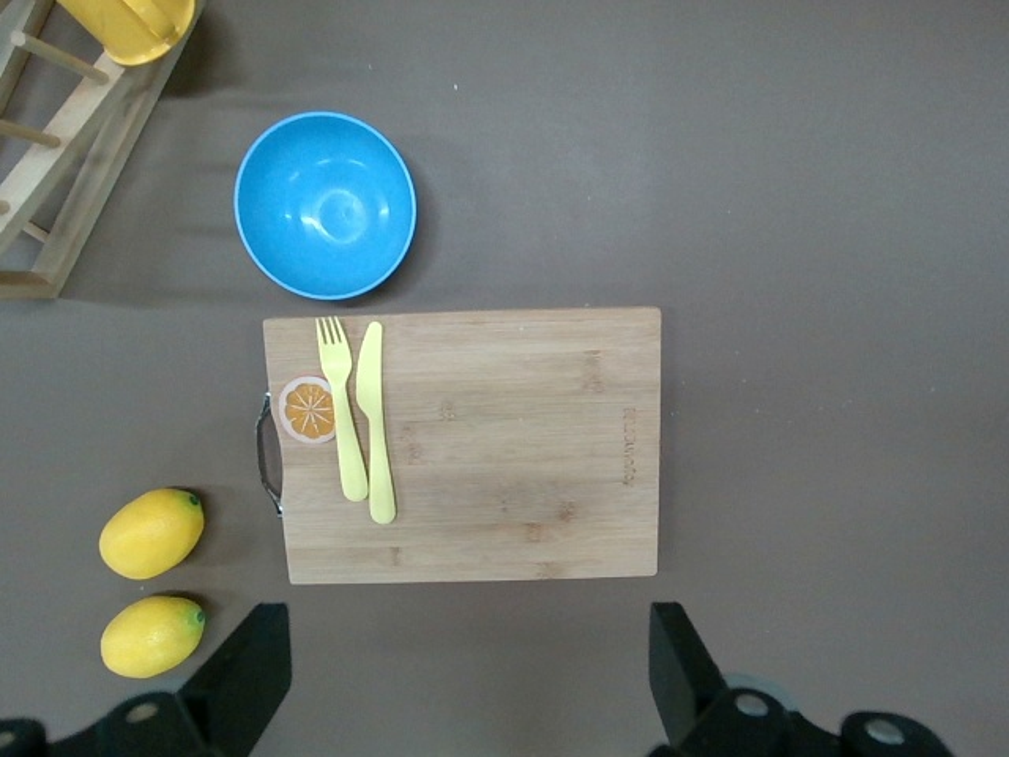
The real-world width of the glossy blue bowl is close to 133 millimeters.
